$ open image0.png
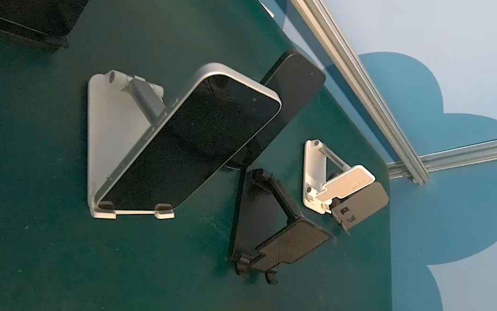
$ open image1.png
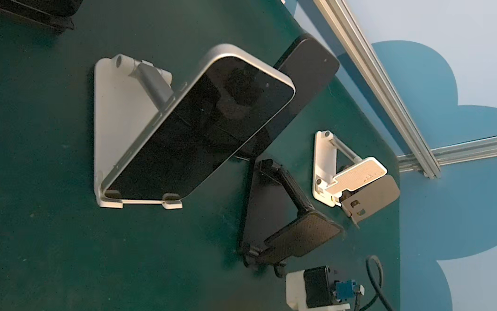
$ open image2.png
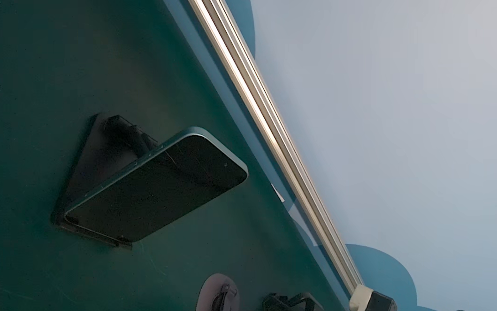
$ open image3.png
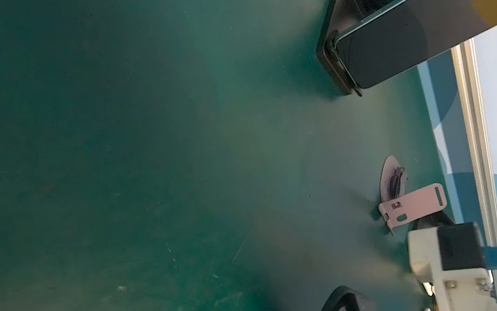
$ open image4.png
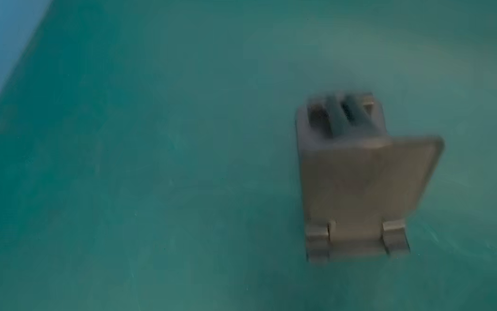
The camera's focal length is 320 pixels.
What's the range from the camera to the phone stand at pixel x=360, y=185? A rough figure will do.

159mm

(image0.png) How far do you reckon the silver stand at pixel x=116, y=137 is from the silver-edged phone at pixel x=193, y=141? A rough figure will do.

92mm

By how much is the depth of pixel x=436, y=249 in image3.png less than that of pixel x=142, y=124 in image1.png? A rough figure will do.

107mm

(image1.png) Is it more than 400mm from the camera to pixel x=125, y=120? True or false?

False

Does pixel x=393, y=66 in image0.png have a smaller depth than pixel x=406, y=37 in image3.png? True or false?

False

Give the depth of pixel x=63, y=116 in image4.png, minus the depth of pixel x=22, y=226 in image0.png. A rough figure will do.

69mm

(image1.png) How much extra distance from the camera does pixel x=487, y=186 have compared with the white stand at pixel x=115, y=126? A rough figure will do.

397mm

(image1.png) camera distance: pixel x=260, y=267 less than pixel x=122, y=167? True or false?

False

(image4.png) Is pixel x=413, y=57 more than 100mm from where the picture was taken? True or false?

True

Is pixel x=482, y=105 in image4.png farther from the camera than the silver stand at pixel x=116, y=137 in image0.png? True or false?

False

